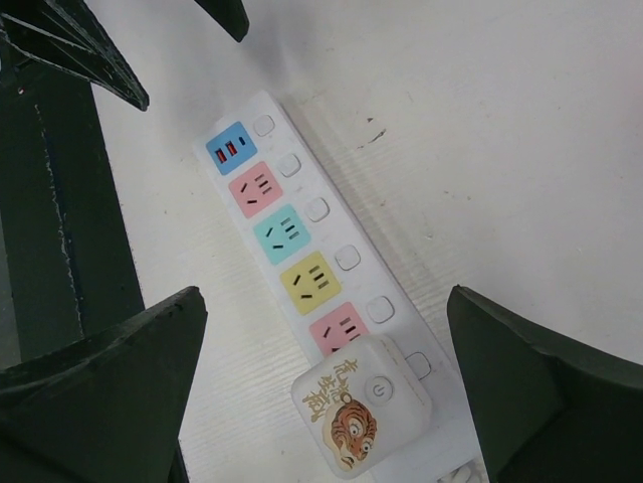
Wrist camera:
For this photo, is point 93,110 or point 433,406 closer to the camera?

Checking point 93,110 against point 433,406, the one with less depth is point 433,406.

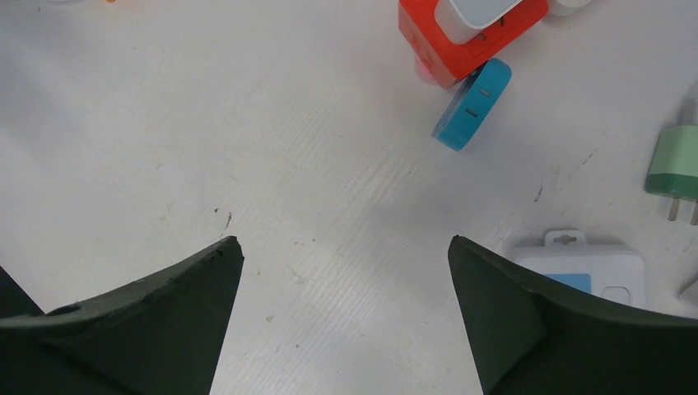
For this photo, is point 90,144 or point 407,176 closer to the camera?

Checking point 90,144 against point 407,176, the one with less depth is point 407,176.

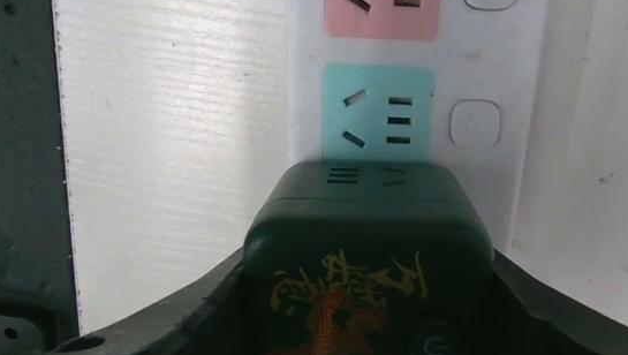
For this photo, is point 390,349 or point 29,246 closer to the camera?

Checking point 390,349 against point 29,246, the one with less depth is point 390,349.

